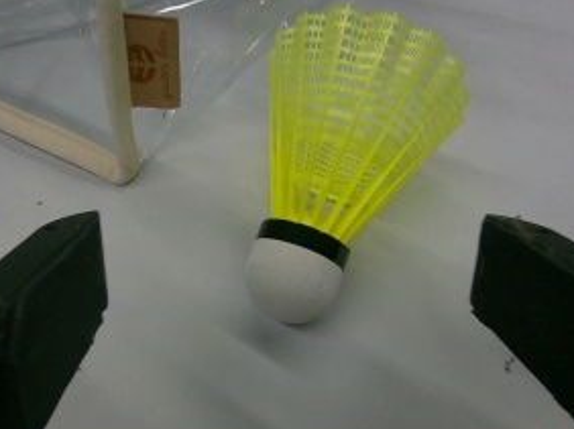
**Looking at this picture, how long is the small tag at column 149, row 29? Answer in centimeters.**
3.0

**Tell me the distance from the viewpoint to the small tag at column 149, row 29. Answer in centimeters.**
13.9

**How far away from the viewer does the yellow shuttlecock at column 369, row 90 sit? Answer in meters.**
0.116

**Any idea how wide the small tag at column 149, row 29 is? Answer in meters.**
0.016

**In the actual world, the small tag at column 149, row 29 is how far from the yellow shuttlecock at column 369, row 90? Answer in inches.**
2.8

